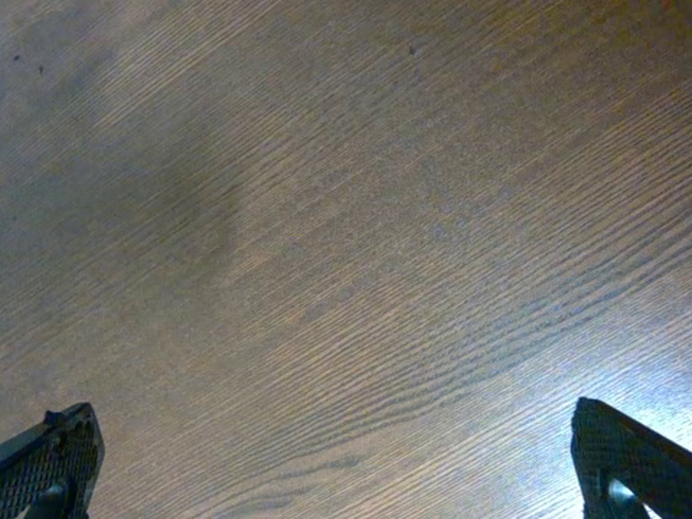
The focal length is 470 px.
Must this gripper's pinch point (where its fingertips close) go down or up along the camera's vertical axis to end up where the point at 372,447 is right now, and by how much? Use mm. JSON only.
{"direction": "down", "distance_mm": 77}

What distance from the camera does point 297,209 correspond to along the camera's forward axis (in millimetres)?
296

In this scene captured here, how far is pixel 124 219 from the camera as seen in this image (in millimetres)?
310

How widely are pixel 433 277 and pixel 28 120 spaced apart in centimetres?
30.6

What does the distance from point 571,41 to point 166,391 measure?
13.09 inches

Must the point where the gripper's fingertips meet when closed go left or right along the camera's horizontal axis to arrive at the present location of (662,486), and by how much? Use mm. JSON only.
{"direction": "right", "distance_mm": 50}

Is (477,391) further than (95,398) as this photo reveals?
No

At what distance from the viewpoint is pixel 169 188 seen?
0.308 m

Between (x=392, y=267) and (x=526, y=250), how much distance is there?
7.9 centimetres

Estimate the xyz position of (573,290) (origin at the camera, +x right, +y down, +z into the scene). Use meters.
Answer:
(0.130, 0.018, 0.274)

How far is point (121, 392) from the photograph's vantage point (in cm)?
29.9

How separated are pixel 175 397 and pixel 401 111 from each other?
231 millimetres

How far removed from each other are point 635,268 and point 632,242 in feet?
0.049

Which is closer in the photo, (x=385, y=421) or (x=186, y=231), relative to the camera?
(x=385, y=421)

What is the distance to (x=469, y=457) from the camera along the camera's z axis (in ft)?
0.894

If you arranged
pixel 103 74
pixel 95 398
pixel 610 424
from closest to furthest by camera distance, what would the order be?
pixel 610 424 < pixel 95 398 < pixel 103 74

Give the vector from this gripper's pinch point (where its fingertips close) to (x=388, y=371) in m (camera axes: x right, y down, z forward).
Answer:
(0.030, 0.032, 0.187)

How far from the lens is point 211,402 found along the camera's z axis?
0.292 m

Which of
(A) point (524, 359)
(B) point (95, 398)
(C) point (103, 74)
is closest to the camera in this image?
(A) point (524, 359)

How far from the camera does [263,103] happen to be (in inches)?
12.03

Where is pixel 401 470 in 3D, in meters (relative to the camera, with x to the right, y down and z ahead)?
(0.032, 0.124, 0.276)

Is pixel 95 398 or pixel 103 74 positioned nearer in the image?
pixel 95 398

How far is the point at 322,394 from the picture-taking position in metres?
0.285

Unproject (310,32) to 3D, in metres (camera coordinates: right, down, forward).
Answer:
(-0.023, -0.150, 0.306)

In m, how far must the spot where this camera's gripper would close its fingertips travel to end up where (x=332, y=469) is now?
0.207

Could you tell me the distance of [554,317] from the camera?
27.4 cm

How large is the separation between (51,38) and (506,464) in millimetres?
419
